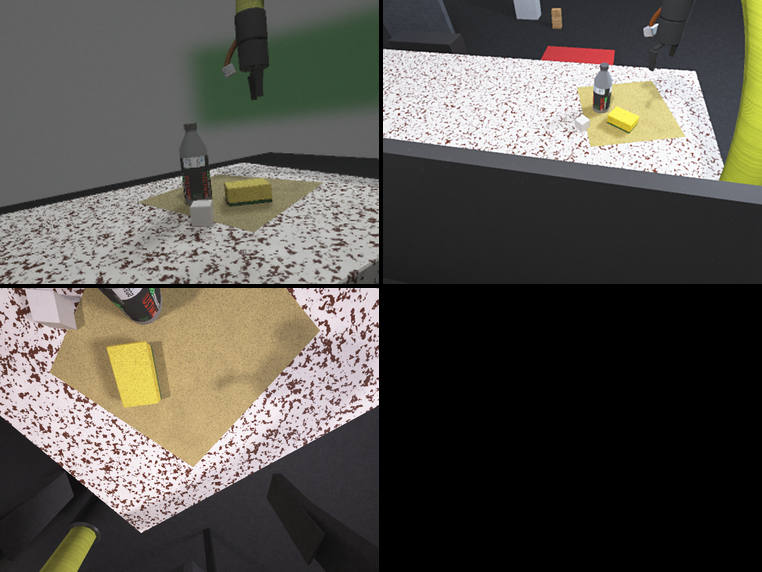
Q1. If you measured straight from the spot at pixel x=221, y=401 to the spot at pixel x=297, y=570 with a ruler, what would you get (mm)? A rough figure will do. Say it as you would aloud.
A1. two thousand five hundred ninety-seven millimetres

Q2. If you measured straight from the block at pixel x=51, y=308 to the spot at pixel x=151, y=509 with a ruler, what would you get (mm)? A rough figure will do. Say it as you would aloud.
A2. four hundred thirty-one millimetres

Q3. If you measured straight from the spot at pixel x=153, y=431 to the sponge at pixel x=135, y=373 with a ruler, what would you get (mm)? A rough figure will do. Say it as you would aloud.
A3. one hundred twenty-one millimetres

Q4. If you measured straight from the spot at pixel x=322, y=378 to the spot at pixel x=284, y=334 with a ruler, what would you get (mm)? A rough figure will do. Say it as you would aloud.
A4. one hundred fourteen millimetres

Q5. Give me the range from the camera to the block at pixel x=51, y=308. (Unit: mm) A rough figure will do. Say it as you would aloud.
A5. two hundred seven millimetres

